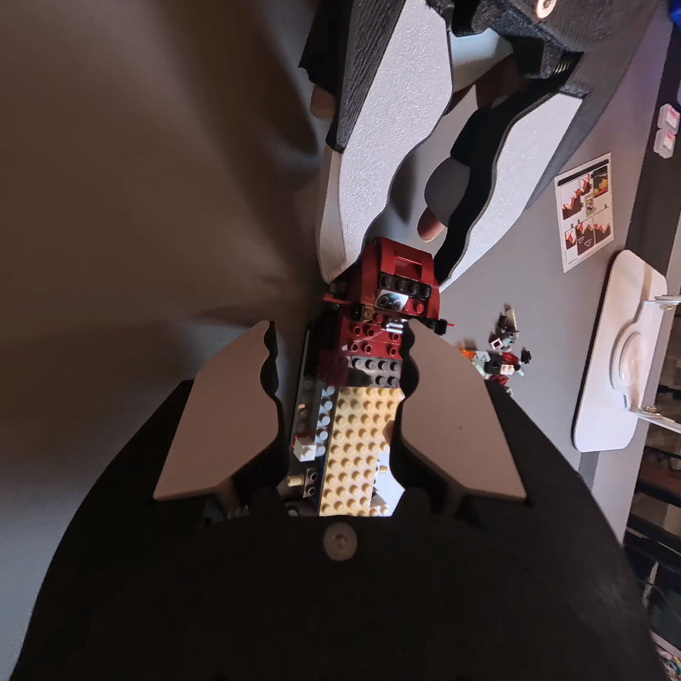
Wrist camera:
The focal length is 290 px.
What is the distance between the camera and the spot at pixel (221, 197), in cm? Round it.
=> 13 centimetres.
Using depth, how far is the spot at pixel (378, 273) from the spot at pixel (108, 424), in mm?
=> 132 millimetres.
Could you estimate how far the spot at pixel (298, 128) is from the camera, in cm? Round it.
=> 14 centimetres.
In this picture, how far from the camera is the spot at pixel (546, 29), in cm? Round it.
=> 8 centimetres.
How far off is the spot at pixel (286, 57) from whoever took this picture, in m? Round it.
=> 0.13 metres.
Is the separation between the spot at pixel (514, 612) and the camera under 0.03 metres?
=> No.
